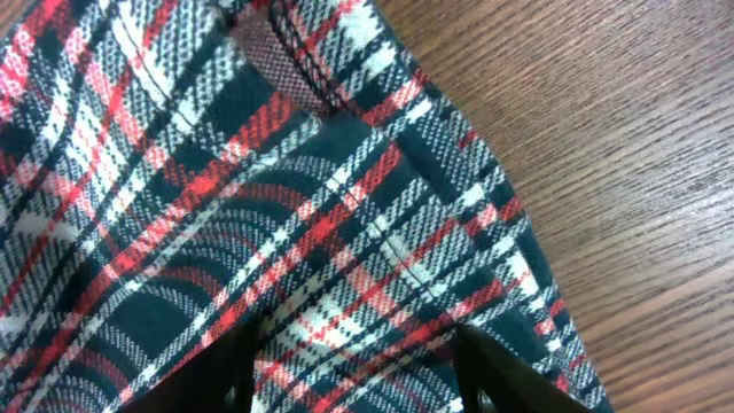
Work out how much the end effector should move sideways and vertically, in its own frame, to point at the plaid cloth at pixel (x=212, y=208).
3.7 cm to the left, 3.3 cm up

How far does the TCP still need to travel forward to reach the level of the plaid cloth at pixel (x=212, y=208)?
1.0 cm

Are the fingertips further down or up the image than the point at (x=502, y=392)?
up

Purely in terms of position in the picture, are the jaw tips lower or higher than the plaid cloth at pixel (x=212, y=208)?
lower

